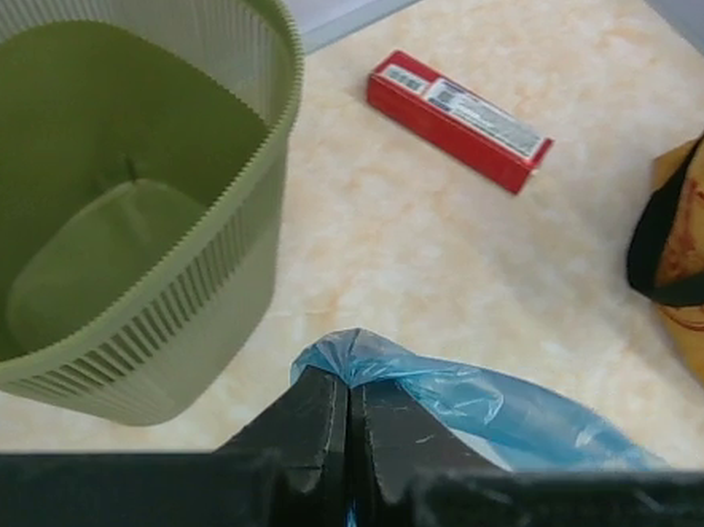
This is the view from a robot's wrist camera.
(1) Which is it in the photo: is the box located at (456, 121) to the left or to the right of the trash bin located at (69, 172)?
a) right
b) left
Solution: a
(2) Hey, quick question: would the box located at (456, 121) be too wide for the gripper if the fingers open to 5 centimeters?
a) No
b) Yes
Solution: b
